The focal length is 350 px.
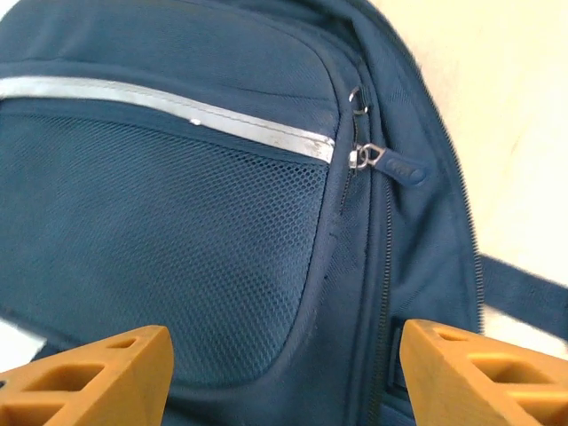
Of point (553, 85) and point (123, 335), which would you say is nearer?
point (123, 335)

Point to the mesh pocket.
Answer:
(177, 257)

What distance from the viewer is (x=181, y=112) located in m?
0.147

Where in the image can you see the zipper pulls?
[359, 155]

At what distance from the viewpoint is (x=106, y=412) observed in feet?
0.204

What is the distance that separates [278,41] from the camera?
14.5cm

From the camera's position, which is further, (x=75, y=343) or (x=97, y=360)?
(x=75, y=343)

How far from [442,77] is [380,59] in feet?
0.261

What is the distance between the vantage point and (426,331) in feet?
0.265

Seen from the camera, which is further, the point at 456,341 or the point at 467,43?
the point at 467,43

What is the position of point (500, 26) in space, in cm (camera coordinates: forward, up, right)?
(19.8, 10.7, 12.6)

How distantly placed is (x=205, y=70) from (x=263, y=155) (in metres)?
0.047

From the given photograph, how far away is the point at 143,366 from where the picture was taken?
77 millimetres

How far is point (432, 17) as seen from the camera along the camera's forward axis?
218mm

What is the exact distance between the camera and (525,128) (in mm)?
180

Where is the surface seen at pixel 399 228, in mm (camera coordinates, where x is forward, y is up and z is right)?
(154, -7, 53)

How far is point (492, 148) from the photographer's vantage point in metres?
0.185

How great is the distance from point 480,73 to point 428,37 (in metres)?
0.041

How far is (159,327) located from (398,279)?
105 millimetres
